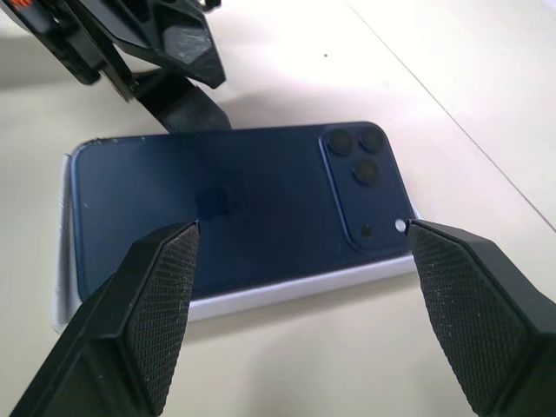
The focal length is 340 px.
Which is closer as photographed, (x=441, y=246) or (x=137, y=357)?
(x=137, y=357)

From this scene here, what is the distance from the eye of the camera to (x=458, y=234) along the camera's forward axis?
8.2 centimetres

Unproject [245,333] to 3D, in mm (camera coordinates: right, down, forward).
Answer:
(-13, 57, 157)

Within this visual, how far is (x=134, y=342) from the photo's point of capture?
59mm

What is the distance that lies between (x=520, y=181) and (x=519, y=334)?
0.261m

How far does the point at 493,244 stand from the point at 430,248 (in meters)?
0.016

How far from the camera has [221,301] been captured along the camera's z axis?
147 mm

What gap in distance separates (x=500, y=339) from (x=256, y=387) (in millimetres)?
108

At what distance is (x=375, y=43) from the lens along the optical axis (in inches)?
13.50

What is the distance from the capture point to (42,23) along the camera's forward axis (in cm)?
12.7

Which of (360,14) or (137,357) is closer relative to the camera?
(137,357)

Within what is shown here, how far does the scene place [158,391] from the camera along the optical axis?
2.67 inches

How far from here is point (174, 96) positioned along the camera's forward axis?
17.0 centimetres

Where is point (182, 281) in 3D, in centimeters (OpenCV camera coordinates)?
(-2.3, 1.8, 8.5)

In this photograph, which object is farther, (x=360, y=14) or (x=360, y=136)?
(x=360, y=14)

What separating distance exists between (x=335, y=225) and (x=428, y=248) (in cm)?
8.4

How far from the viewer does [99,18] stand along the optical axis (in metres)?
0.119

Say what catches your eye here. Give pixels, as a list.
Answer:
- white box (217, 300)
